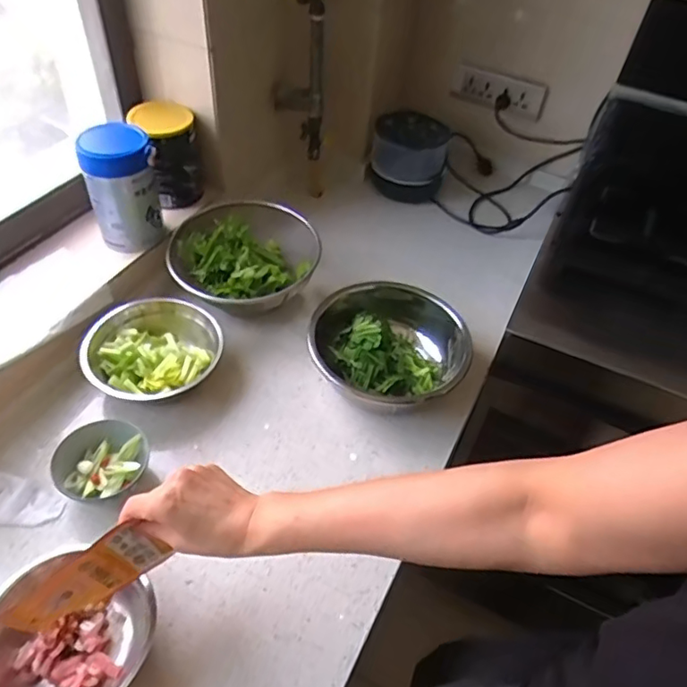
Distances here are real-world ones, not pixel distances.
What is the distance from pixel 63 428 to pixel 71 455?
0.093 meters

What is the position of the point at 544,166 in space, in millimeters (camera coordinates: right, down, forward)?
(483, -425, 1376)

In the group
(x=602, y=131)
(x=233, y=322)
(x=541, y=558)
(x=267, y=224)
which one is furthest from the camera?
(x=602, y=131)

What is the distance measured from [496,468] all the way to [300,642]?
339 millimetres

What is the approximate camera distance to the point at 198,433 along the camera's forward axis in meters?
0.784

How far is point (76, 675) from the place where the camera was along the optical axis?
57.2cm

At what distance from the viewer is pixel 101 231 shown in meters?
0.901

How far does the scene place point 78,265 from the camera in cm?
90.2

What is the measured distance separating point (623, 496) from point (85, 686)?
0.541 meters

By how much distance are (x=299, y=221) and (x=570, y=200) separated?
55.0 centimetres

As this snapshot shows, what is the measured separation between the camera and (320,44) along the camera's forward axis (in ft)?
3.363

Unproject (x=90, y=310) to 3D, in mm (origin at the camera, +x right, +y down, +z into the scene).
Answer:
(-370, -48, 840)

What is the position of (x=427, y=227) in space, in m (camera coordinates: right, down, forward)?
(0.169, -0.234, 1.155)

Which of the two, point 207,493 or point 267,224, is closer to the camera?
point 207,493

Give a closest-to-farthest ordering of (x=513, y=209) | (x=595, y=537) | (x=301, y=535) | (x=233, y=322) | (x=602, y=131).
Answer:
1. (x=595, y=537)
2. (x=301, y=535)
3. (x=233, y=322)
4. (x=602, y=131)
5. (x=513, y=209)

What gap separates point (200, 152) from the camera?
1.006 m

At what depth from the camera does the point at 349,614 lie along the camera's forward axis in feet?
2.121

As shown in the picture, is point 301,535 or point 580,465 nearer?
point 580,465

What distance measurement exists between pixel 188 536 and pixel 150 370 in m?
0.376

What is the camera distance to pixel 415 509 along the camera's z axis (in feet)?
1.433

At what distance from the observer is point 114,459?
73.2 centimetres

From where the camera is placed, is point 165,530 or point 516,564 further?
point 165,530

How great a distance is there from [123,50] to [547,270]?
78.9 centimetres
